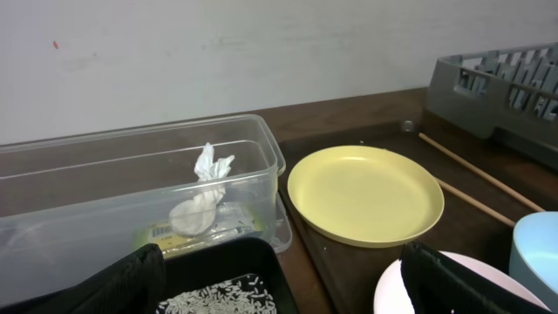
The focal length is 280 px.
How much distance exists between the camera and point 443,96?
1.776ft

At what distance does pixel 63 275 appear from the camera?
252 millimetres

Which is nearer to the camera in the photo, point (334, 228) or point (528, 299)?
point (528, 299)

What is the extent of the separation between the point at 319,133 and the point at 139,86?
1.149ft

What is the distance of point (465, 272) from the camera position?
0.070 metres

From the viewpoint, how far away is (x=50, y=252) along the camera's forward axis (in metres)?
0.232

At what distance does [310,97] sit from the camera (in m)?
0.630

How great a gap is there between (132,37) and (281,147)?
32.5 centimetres

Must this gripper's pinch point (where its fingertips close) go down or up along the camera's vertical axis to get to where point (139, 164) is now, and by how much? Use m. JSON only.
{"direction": "up", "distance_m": 0.025}

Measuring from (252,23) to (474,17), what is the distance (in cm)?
51.1

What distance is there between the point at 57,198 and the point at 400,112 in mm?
582

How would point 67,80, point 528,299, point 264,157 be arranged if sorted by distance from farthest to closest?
point 67,80
point 264,157
point 528,299

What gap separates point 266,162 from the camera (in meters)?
0.298

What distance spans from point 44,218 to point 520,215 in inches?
18.40

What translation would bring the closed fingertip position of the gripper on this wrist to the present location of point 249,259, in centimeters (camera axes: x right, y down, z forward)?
(-2.8, 6.1, 16.7)

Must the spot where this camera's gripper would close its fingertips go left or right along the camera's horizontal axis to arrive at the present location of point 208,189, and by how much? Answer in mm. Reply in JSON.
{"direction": "left", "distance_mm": 59}

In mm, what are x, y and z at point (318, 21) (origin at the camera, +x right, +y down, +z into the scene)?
(73, -268, 555)

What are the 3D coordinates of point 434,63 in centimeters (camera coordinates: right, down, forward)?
(36.4, -22.4, 66.8)

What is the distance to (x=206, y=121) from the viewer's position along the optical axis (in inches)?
13.12

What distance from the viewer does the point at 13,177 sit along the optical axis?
30.3 centimetres

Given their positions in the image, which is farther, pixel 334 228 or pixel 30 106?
pixel 30 106

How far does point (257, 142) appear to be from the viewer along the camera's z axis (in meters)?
0.337

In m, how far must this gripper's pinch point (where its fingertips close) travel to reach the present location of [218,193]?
0.156

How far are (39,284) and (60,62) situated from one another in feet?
1.297

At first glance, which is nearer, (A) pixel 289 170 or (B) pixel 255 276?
(B) pixel 255 276

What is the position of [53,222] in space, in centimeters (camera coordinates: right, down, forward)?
(-17.4, 5.0, 21.4)

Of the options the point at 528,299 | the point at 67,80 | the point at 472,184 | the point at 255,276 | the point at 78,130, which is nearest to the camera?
the point at 528,299
